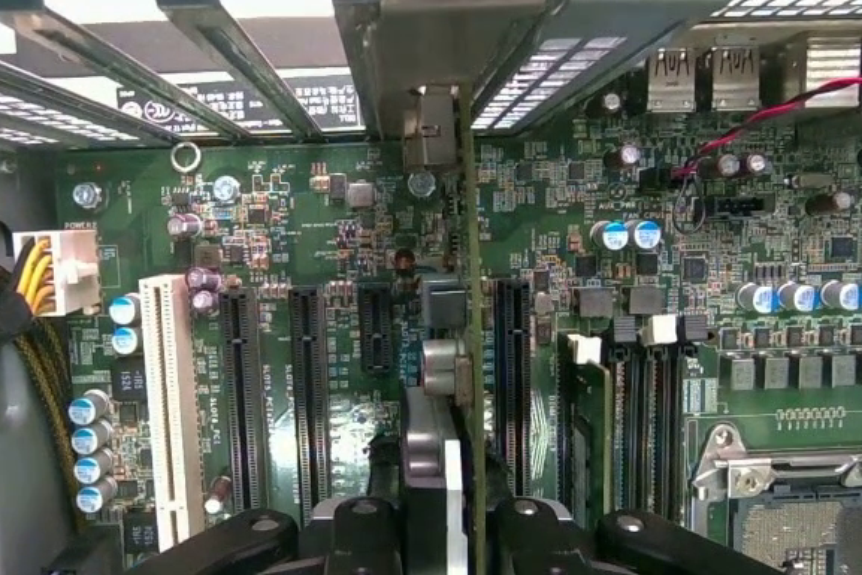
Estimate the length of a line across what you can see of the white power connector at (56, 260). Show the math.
Actual size ~ 2.2 cm
Endpoints: (55, 231), (59, 315)
Size in the image = sqrt((59 - 55)**2 + (315 - 231)**2) = 84 px
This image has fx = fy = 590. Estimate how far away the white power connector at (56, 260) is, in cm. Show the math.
Distance from the camera = focal length * actual size / size in the image = 590 * 2.2 / 84 = 15.5 cm
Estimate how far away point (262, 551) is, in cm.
9.2
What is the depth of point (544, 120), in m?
0.157
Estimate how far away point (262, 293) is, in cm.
17.8
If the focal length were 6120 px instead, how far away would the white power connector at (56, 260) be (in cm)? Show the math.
Distance from the camera = focal length * actual size / size in the image = 6120 * 2.2 / 84 = 160.3 cm
